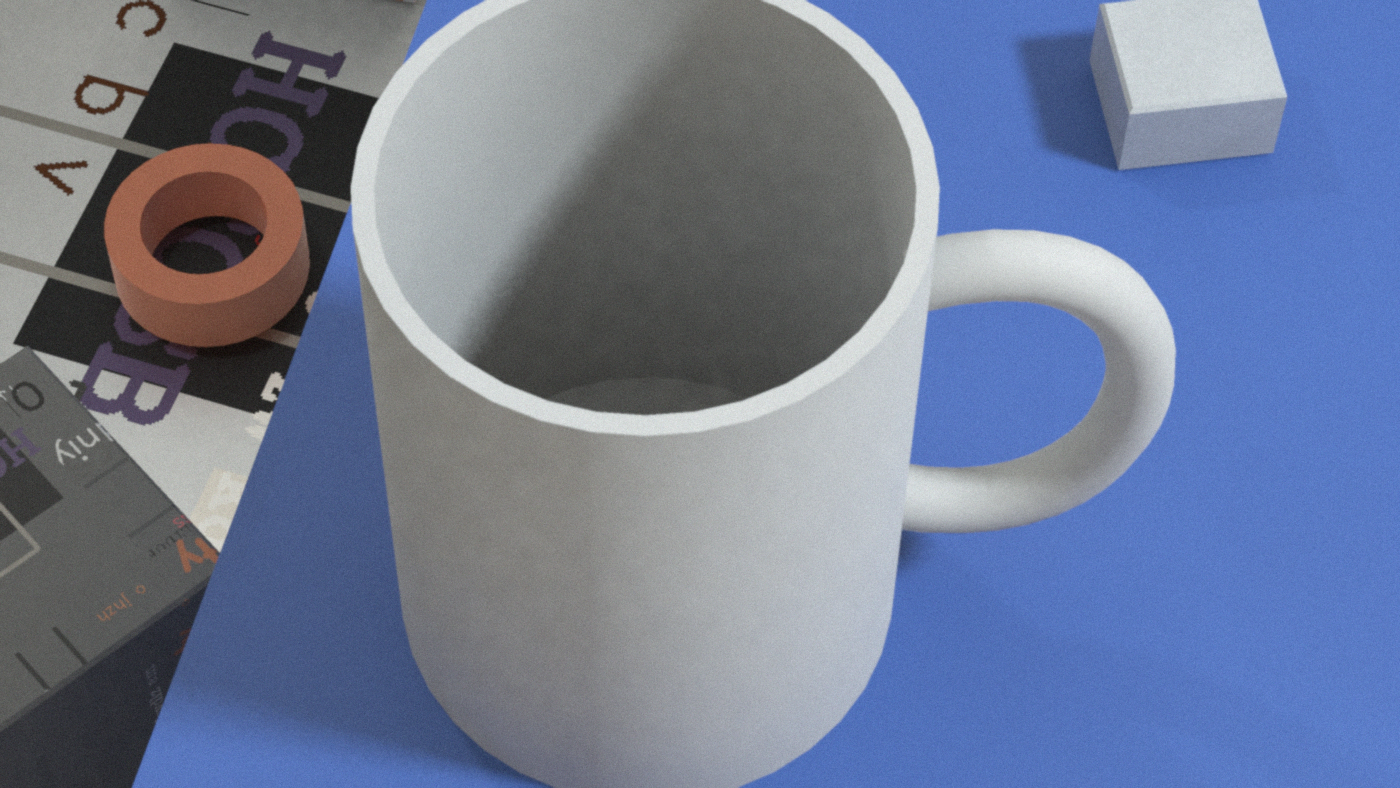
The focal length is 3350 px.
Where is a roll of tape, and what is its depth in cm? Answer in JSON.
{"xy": [192, 196], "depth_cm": 85.9}
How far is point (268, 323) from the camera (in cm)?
84.7
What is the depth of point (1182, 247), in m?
0.56
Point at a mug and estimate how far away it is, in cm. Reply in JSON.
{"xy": [671, 288], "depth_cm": 51.9}
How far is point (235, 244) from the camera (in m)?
0.86
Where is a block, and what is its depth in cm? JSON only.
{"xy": [1186, 80], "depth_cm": 55.9}
